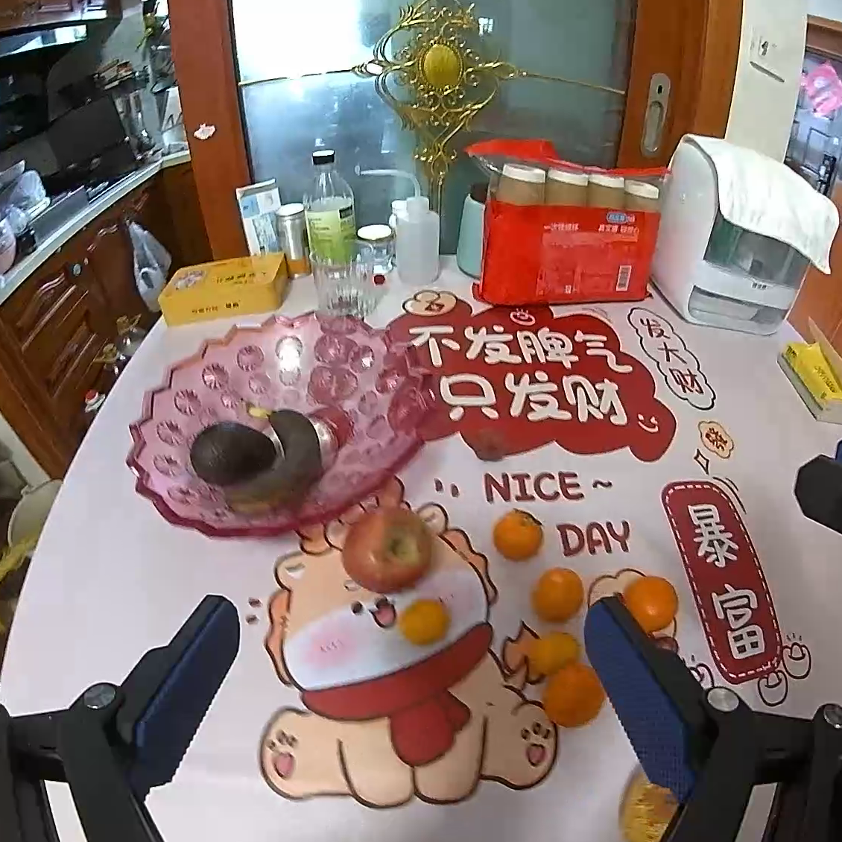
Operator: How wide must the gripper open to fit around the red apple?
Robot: around 0.063 m
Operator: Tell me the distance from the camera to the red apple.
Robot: around 0.315 m
